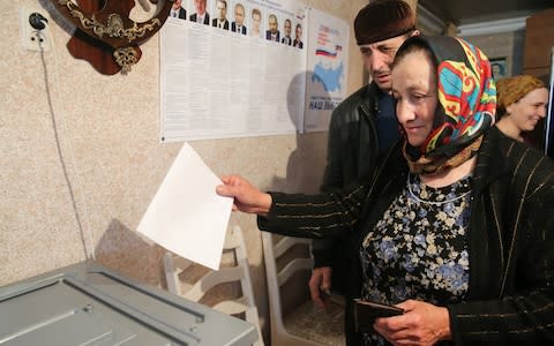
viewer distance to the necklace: 1211 millimeters
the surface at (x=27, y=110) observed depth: 1136 millimeters
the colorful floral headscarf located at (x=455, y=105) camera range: 1134 millimeters
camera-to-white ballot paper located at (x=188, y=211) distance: 1107 millimeters
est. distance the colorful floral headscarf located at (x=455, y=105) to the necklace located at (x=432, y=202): 236 millimeters
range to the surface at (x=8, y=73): 1097 millimeters
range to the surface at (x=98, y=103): 1260 millimeters
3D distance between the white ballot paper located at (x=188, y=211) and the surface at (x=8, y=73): 491 millimeters
